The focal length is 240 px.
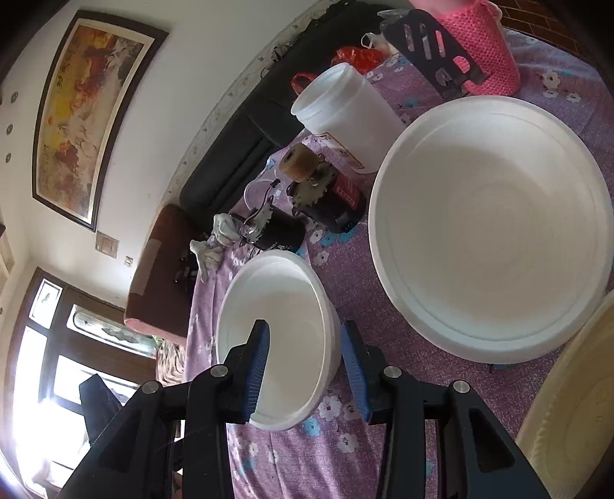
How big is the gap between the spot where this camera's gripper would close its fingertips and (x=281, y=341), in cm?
11.0

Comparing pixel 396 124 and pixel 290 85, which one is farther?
pixel 290 85

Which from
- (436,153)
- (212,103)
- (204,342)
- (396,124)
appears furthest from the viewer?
(212,103)

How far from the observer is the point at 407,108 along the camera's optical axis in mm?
233

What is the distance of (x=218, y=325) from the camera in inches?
9.40

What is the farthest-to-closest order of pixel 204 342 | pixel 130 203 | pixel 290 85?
pixel 130 203, pixel 290 85, pixel 204 342

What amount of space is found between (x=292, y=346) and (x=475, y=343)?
0.563 ft

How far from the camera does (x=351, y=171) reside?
275 millimetres

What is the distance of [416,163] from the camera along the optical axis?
0.136 metres

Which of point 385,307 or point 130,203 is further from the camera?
point 130,203

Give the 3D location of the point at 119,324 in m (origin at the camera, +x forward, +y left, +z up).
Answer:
(2.463, 2.545, -0.821)

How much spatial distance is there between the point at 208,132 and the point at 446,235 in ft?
5.320

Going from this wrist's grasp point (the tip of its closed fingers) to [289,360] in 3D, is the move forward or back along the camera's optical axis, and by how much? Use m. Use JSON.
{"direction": "forward", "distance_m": 0.089}

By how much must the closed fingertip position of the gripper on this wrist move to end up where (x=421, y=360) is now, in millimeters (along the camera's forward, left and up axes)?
(8, -80, -29)

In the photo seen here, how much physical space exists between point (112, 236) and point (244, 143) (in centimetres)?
172.8

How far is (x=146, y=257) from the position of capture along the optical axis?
129.6 centimetres

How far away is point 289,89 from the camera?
37.93 inches

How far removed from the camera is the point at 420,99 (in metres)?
0.220

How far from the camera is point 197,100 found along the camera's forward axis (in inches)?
44.15

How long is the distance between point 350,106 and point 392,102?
14.7 cm

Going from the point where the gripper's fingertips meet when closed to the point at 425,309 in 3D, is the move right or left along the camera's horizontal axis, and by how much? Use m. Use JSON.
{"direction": "right", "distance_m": 0.063}

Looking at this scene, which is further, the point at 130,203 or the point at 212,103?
the point at 130,203

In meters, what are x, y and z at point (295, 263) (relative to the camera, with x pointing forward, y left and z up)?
(0.177, 0.006, 0.001)

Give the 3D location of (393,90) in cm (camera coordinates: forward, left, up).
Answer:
(26.7, -13.8, 26.4)

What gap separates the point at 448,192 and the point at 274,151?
124.0 centimetres

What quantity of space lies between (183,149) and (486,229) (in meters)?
1.758

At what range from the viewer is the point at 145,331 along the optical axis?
45.66 inches
